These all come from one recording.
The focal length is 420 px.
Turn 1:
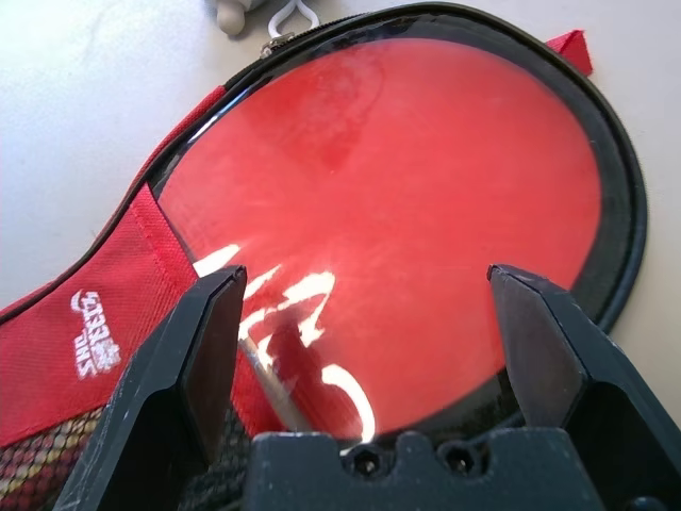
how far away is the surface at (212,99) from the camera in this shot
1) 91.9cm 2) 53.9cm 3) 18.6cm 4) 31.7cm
3) 18.6cm
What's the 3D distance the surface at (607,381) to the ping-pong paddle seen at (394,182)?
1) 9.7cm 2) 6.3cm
1) 9.7cm
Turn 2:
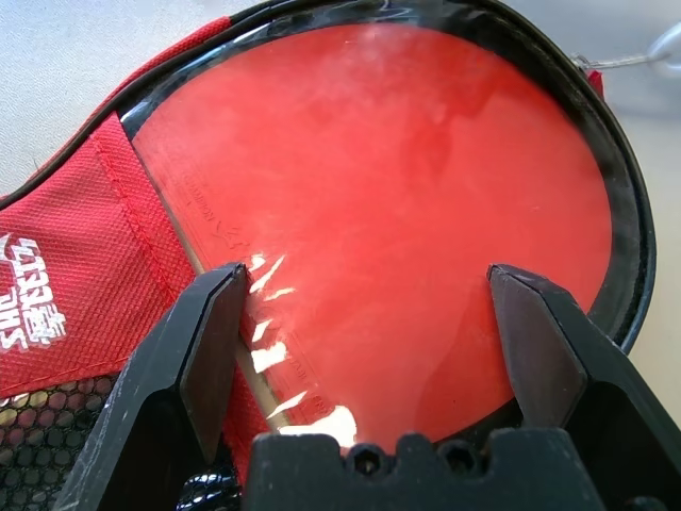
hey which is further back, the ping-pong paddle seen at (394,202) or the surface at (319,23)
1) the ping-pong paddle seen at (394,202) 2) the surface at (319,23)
2) the surface at (319,23)
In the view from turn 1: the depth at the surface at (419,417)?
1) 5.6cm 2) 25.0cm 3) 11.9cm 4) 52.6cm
3) 11.9cm
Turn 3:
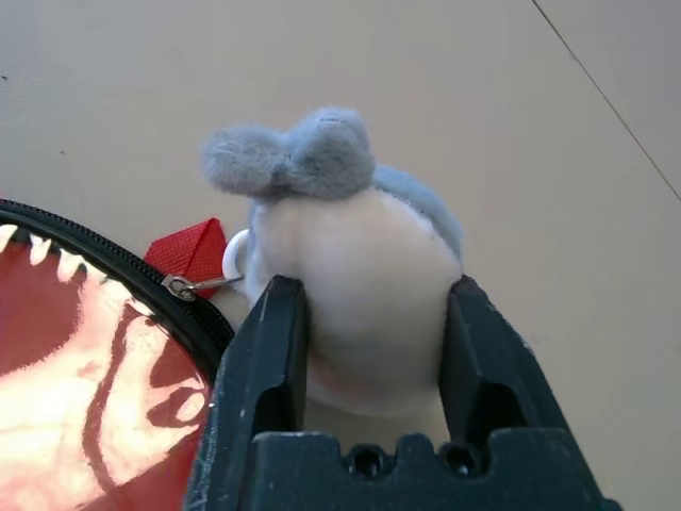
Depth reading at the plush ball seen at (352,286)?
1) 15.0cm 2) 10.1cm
2) 10.1cm
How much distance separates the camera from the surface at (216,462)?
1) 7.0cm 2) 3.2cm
1) 7.0cm
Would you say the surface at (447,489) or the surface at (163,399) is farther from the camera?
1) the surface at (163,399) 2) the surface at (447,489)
1) the surface at (163,399)
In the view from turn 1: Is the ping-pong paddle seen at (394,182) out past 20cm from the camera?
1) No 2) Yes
1) No
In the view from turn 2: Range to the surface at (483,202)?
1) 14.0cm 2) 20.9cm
1) 14.0cm
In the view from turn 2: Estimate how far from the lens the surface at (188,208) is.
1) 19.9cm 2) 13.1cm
2) 13.1cm
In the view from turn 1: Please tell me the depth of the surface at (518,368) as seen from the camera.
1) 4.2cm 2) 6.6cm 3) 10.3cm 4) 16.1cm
3) 10.3cm
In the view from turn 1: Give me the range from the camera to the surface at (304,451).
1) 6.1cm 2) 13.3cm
1) 6.1cm
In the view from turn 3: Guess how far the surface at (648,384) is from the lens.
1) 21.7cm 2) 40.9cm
1) 21.7cm
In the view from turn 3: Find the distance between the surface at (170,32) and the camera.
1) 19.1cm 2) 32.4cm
1) 19.1cm
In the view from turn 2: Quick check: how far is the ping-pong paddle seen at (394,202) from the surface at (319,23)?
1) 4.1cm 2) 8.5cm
2) 8.5cm
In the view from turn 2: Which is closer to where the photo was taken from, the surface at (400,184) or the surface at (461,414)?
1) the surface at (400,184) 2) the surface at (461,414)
2) the surface at (461,414)
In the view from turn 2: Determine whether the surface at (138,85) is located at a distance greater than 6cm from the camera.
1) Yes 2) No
1) Yes
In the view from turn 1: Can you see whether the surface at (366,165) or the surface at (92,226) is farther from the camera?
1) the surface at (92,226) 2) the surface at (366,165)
1) the surface at (92,226)
